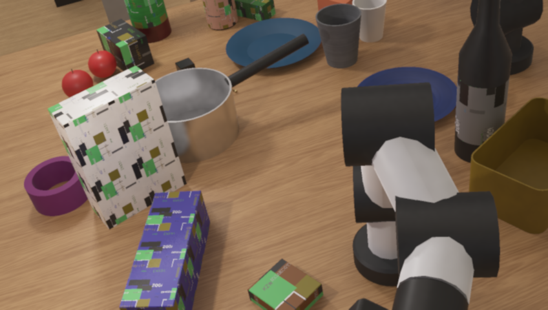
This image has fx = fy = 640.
Of the two, the box at (285, 289) and the cup at (341, 35), which is closest to the camera?
Answer: box
The spot at pixel (36, 156) is how far from the camera? Measure in cm.
Answer: 123.9
Distance between the box at (285, 289) and the spot at pixel (46, 256) please
Measure in cm.
Answer: 41.0
Given the spot at pixel (126, 175) and the spot at pixel (396, 259), return the one farther from the camera.
Answer: spot at pixel (126, 175)
Depth check: which is nearer the camera, the spot at pixel (368, 254) or the spot at pixel (478, 251)?
Answer: spot at pixel (478, 251)
What's the z-distance of the spot at pixel (481, 95) from the camera? Measure in cm.
Answer: 96.3
Find the depth of the spot at pixel (46, 256). Measure in cm.
Answer: 102.8
